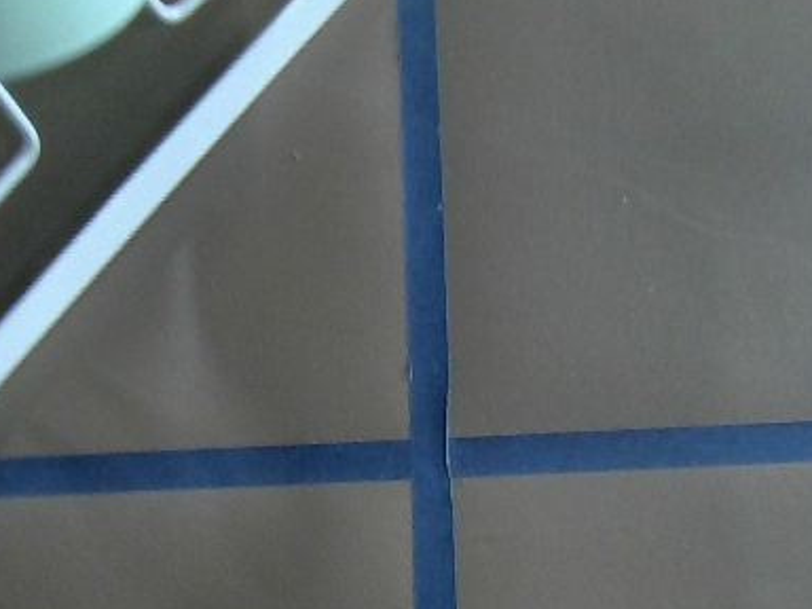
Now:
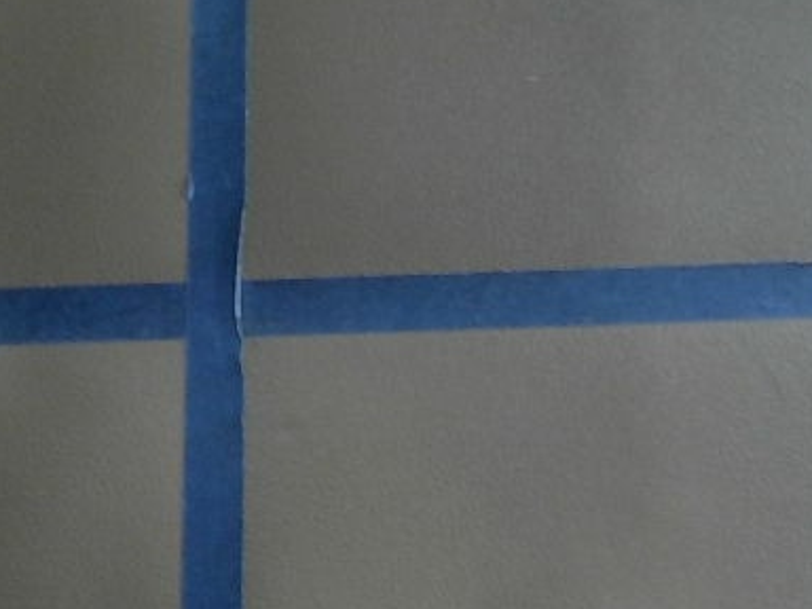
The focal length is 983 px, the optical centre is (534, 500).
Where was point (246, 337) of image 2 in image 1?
[454, 478]
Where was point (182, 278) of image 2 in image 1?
[407, 436]
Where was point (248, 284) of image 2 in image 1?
[453, 440]
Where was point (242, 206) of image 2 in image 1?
[447, 383]
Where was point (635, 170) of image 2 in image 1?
[724, 354]
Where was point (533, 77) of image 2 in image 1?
[650, 288]
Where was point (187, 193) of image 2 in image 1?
[408, 375]
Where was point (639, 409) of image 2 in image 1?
[732, 526]
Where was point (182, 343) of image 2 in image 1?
[409, 482]
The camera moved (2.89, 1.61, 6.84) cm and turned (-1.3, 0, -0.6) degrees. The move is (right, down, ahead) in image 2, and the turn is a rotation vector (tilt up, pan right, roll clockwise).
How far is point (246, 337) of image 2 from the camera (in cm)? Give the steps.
In image 1: (454, 478)
Lens distortion: small
Corrected for the turn = (454, 478) rotated by (1.3, 0, 0.6) degrees = (454, 455)
Shift in x = 454 - 246 = 208 px
Pixels from centre = 454 - 534 = -80 px
Depth = (focal length * move right - pixels from centre * move ahead) / shift = (983 * 2.89 - (-80) * 6.84) / 208 = (2840.87 - (-547.2)) / 208 = 3388.07 / 208 = 16.3 cm
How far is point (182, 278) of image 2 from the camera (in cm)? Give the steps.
In image 1: (407, 436)
Lens distortion: small
Corrected for the turn = (407, 436) rotated by (1.3, 0, 0.6) degrees = (408, 412)
Shift in x = 408 - 182 = 226 px
Pixels from centre = 408 - 534 = -126 px
Depth = (focal length * move right - pixels from centre * move ahead) / shift = (983 * 2.89 - (-126) * 6.84) / 226 = (2840.87 - (-861.84)) / 226 = 3702.71 / 226 = 16.4 cm
